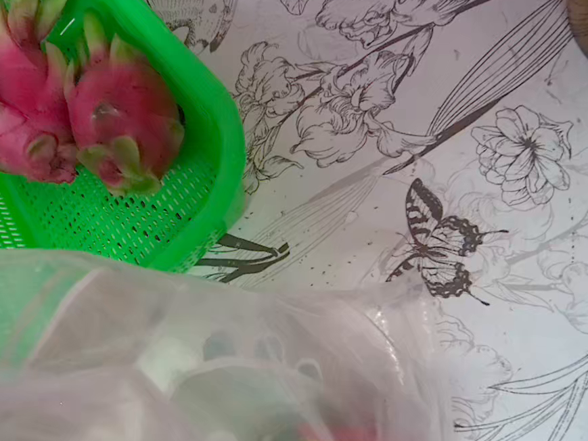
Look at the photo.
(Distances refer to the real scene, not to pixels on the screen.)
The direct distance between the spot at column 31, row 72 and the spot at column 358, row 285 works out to 316 mm.
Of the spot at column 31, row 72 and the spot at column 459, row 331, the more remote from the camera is the spot at column 31, row 72.
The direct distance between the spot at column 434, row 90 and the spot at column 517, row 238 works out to 112 mm.
